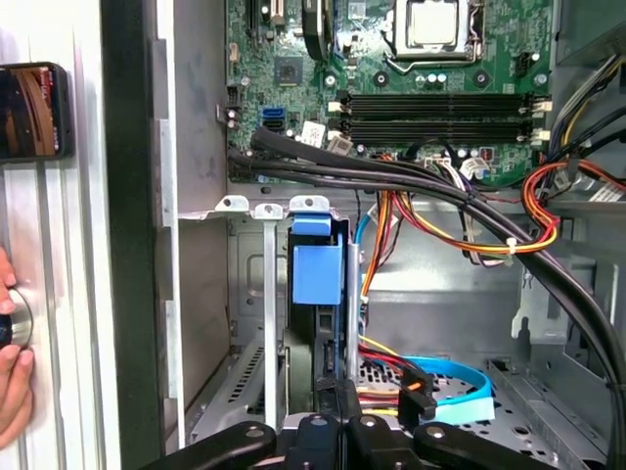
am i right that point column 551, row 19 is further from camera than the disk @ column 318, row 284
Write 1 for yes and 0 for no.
1
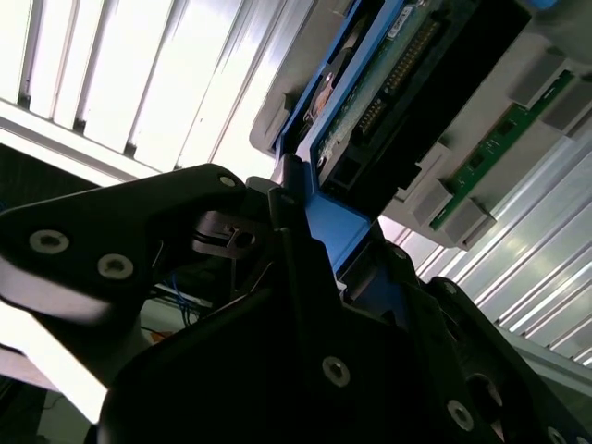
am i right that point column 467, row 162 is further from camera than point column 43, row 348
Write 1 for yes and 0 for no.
1
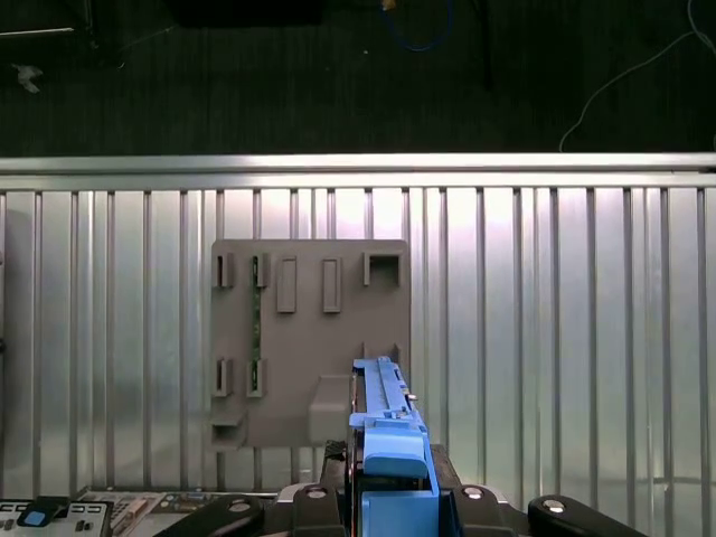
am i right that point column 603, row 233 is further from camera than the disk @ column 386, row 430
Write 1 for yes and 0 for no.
1
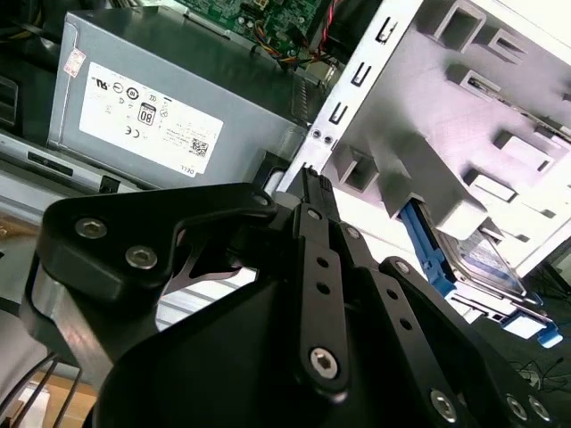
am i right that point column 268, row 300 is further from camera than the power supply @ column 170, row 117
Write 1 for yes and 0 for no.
0
